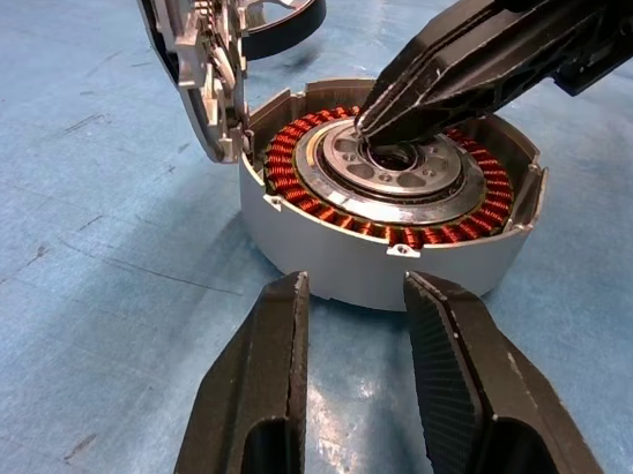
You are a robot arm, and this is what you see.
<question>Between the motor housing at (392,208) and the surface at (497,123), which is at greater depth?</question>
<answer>The surface at (497,123).</answer>
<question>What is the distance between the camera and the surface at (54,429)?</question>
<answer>3.9 inches.</answer>
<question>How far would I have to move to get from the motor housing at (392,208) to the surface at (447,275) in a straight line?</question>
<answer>1.1 inches.</answer>
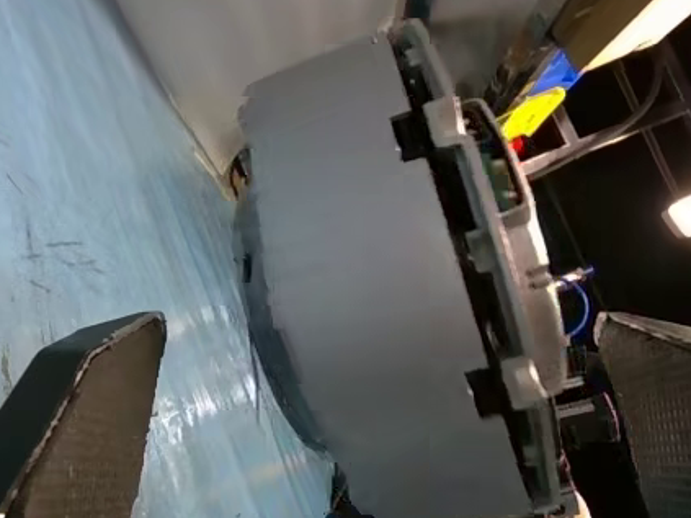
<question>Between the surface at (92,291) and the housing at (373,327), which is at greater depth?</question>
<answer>The surface at (92,291).</answer>
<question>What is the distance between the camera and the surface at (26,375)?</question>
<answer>2.8 inches.</answer>
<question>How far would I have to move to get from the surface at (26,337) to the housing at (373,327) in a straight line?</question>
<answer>5.9 inches.</answer>
